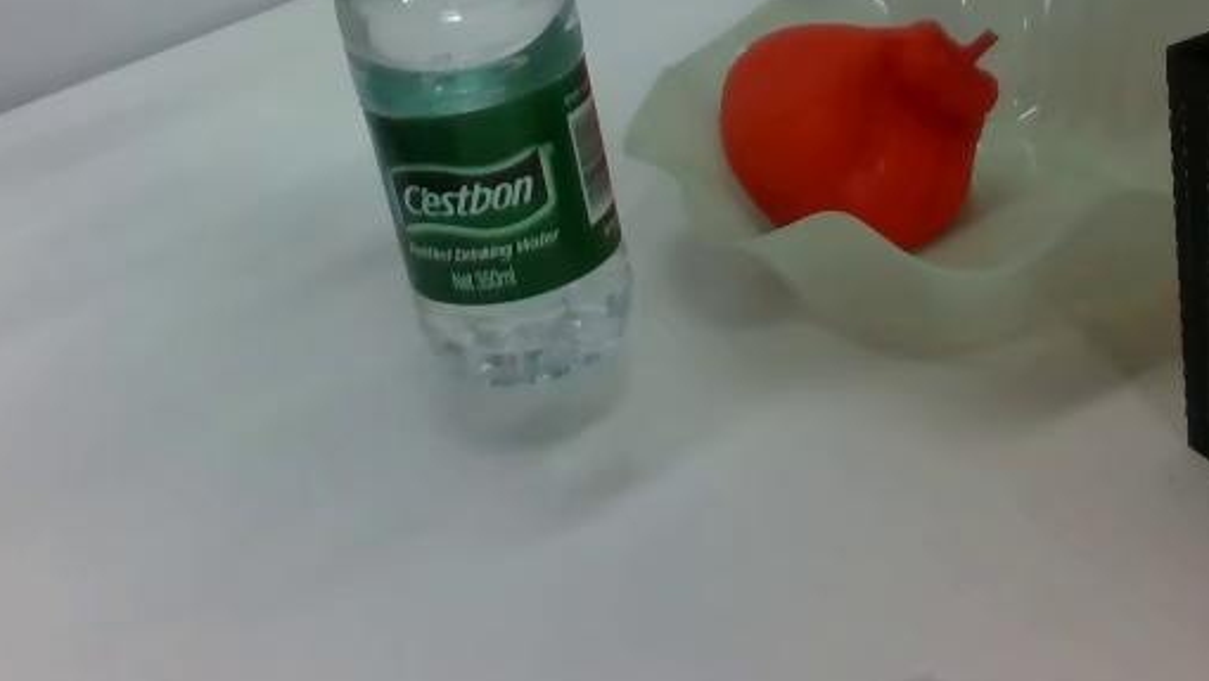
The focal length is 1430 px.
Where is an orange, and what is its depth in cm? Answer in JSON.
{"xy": [861, 131], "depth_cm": 45.5}
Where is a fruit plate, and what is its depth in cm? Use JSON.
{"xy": [980, 295], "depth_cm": 37.4}
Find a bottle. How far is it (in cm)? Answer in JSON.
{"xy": [499, 179], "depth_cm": 38.0}
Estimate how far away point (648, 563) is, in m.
0.371
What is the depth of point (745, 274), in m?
0.488
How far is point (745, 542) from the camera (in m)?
0.370
